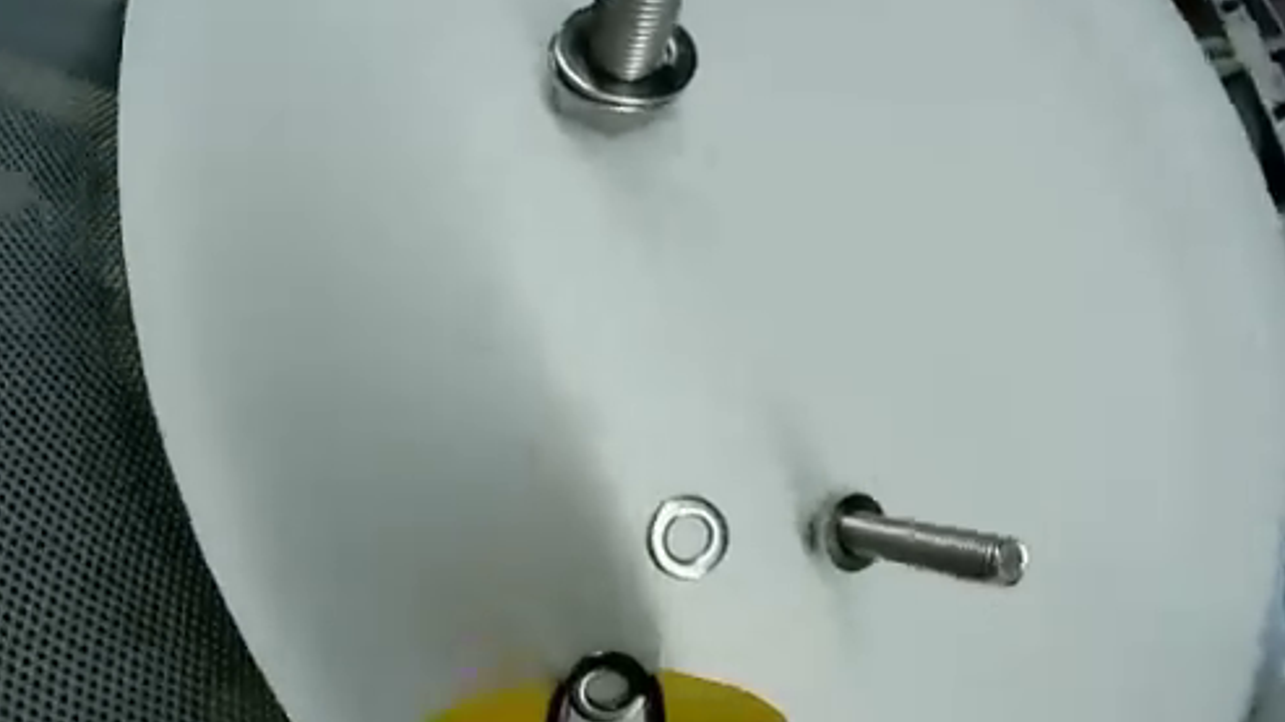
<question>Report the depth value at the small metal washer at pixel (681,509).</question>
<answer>127 millimetres.</answer>
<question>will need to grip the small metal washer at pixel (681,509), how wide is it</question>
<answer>20 millimetres.</answer>
